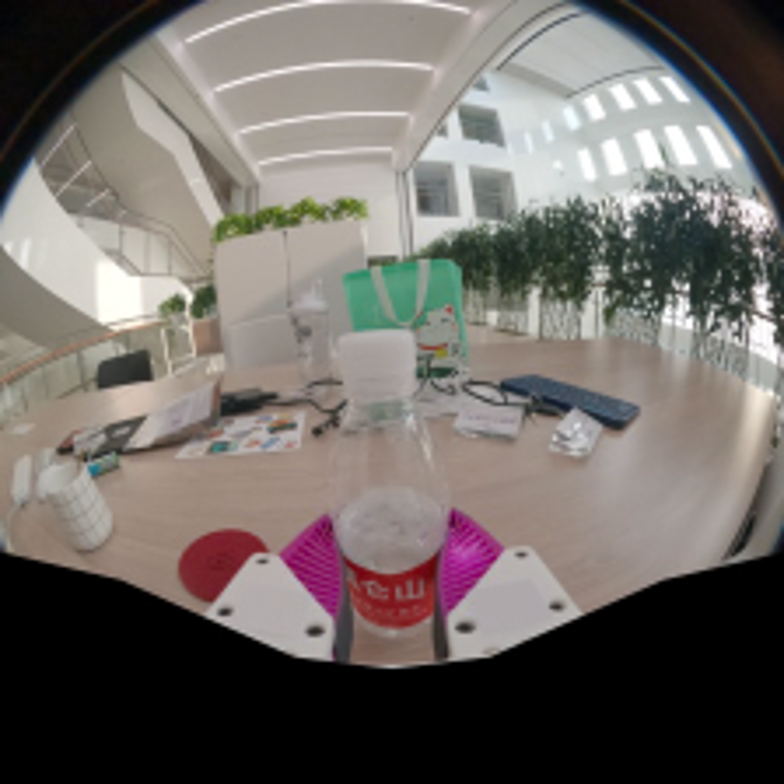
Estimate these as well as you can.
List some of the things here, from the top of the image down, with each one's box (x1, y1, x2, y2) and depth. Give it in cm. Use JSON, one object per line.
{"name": "green potted plant", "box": [326, 196, 368, 220], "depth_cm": 258.5}
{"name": "green potted plant", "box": [525, 196, 602, 340], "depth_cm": 228.5}
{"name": "green potted plant", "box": [287, 196, 329, 228], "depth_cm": 253.9}
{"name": "green potted plant", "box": [252, 206, 290, 231], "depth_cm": 249.0}
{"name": "green potted plant", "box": [214, 214, 256, 242], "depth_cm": 242.3}
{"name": "green potted plant", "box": [494, 214, 536, 332], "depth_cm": 304.3}
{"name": "green potted plant", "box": [452, 224, 494, 326], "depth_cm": 367.3}
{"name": "green tote bag", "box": [343, 259, 469, 371], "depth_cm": 61.5}
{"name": "green potted plant", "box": [189, 284, 220, 357], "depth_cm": 269.5}
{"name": "green potted plant", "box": [158, 294, 186, 322], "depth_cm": 253.4}
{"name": "dark blue keyboard", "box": [500, 374, 640, 430], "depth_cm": 46.1}
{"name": "sticker sheet", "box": [175, 413, 304, 458], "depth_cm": 44.8}
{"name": "red round coaster", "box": [178, 528, 270, 602], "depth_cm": 19.1}

